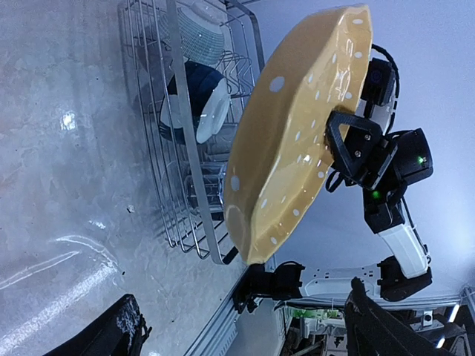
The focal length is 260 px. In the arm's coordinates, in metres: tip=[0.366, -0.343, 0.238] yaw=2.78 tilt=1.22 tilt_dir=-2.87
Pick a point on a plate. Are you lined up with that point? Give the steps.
Plate: at (312, 77)
Going straight down, the gripper lands at: (25, 248)
Offset right in the image: about 0.001 m
Offset up in the image: about 0.088 m
Image right, in the arm's axes = (cos(yaw), sin(yaw)) = (cos(2.78), sin(2.78)) = (-0.935, 0.354)
Image up, in the arm's axes = (-sin(yaw), cos(yaw)) = (-0.354, -0.935)
Move = offset right * image right + offset up * image up = 0.001 * (-0.935, 0.354) + 0.088 * (-0.354, -0.935) = (-0.032, -0.082) m
Target = tip + move = (0.366, -0.343) + (-0.032, -0.082) = (0.334, -0.425) m
Distance to move = sqrt((-0.032)^2 + (-0.082)^2) = 0.088 m
Lined up (within 0.02 m)? 0.088 >= 0.02, so no
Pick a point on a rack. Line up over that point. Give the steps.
Rack: at (191, 230)
Going straight down, the gripper lands at: (25, 248)
Offset right in the image: about 0.263 m
Offset up in the image: about 0.012 m
Image right, in the arm's axes = (cos(yaw), sin(yaw)) = (cos(2.78), sin(2.78)) = (-0.935, 0.354)
Image up, in the arm's axes = (-sin(yaw), cos(yaw)) = (-0.354, -0.935)
Move = offset right * image right + offset up * image up = 0.263 * (-0.935, 0.354) + 0.012 * (-0.354, -0.935) = (-0.250, 0.082) m
Target = tip + move = (0.366, -0.343) + (-0.250, 0.082) = (0.116, -0.261) m
Distance to move = sqrt((-0.250)^2 + 0.082^2) = 0.263 m
Lined up to begin with (within 0.02 m)? 0.263 >= 0.02, so no
